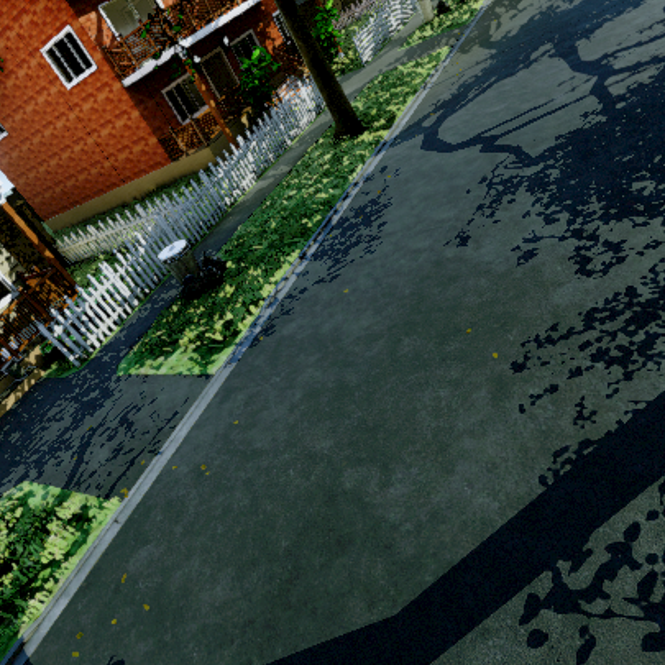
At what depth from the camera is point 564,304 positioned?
5679 millimetres

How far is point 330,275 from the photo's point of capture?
8769 mm

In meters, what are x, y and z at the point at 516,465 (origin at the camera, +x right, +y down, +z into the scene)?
(1.52, 1.12, 4.39)

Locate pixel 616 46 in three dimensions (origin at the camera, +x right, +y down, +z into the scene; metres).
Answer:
(5.40, -5.41, 10.71)

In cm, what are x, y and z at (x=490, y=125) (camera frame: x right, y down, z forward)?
(302, -395, 1060)

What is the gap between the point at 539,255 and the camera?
6556 millimetres

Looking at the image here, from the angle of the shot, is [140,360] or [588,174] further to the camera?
[140,360]

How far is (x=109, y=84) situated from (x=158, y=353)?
13655 mm

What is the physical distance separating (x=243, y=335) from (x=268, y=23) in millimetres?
22048

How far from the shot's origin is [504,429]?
4.73 meters

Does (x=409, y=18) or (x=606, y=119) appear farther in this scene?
(x=409, y=18)

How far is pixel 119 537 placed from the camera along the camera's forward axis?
19.6ft

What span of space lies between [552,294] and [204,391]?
487 centimetres

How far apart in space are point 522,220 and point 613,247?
1500 mm

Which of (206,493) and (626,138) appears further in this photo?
(626,138)

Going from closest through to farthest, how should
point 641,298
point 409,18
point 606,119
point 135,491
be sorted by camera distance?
point 641,298
point 135,491
point 606,119
point 409,18

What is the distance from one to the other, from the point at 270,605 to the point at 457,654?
1659mm

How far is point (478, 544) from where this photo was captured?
3.98 m

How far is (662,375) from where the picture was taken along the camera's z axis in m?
4.47

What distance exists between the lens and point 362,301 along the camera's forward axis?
7.64m

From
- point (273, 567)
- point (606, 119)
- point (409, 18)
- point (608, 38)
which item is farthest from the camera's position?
point (409, 18)

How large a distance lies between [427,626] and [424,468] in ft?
4.62

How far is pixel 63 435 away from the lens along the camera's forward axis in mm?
8441
